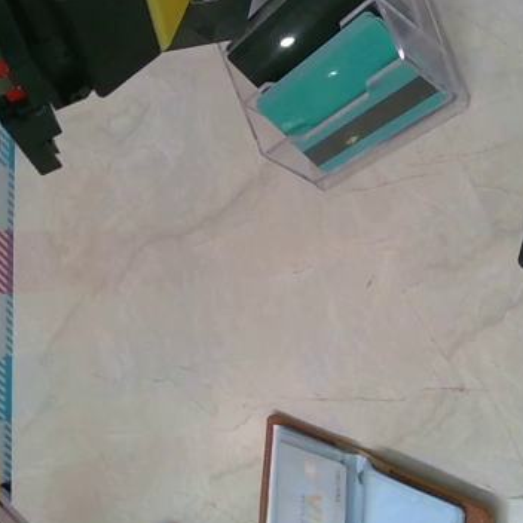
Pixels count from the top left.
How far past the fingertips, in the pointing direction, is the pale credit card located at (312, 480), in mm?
180 millimeters
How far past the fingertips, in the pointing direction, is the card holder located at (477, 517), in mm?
120 millimeters
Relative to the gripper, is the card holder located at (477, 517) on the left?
no
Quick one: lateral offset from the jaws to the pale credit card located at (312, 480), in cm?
right by 2.1 centimeters
